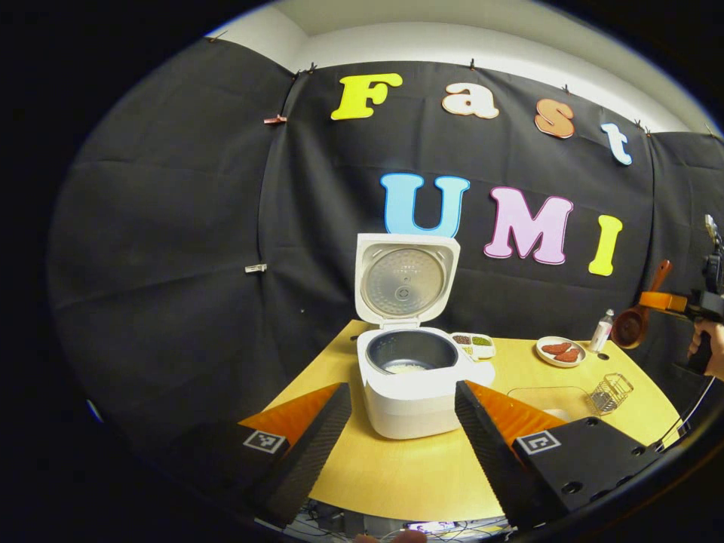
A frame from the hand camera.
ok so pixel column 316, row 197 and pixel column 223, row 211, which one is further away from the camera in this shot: Of pixel column 316, row 197 and pixel column 223, row 211, the more remote from the camera is pixel column 316, row 197.
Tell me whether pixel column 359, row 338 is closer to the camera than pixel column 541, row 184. Yep
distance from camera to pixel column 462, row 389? As far as I can tell, pixel column 462, row 389 is 4.7 inches from the camera.
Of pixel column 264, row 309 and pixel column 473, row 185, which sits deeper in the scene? Of pixel column 264, row 309 and pixel column 473, row 185, the more distant from the viewpoint is pixel column 264, row 309.
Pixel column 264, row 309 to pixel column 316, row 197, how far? The straight-line distance between pixel column 264, row 309 and pixel column 316, row 197 is 22.9 inches.
